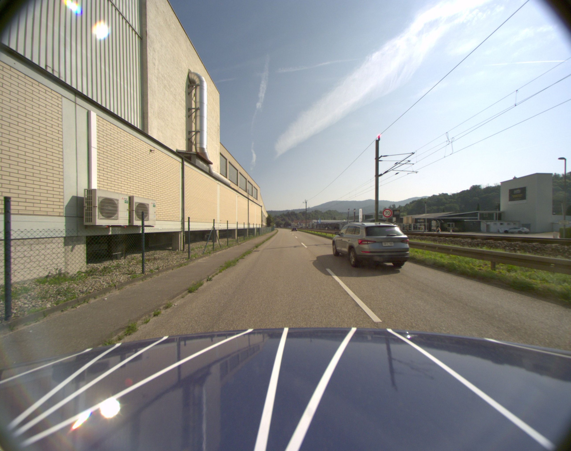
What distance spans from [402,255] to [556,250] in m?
8.42

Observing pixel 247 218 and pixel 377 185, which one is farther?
pixel 247 218

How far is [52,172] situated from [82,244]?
1.90 metres

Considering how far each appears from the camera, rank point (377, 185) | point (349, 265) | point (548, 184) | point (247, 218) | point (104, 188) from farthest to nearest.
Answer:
point (548, 184), point (247, 218), point (377, 185), point (349, 265), point (104, 188)

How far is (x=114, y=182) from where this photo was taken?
6.45m

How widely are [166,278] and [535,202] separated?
78.7m

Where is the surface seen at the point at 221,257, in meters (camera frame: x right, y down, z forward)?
(-3.40, 1.59, 10.55)

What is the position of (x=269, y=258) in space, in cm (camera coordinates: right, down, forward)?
(-93, 165, 1060)

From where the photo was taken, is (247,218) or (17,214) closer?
(17,214)

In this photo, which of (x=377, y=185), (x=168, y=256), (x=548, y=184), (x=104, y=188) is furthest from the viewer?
(x=548, y=184)

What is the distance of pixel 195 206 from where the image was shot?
38.3 ft

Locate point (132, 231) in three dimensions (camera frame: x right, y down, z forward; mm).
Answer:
(-5158, 121, 6697)

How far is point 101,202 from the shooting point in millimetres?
5471

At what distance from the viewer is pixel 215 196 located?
14.7 m

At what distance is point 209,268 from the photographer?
807cm

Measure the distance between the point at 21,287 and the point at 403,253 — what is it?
843cm

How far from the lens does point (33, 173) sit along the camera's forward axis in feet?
14.5

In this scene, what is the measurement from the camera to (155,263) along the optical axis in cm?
787

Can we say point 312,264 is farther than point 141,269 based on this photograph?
Yes

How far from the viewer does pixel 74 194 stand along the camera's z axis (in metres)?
5.26

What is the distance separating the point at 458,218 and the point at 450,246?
196 feet

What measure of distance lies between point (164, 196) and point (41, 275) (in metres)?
5.00

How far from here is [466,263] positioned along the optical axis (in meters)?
6.40
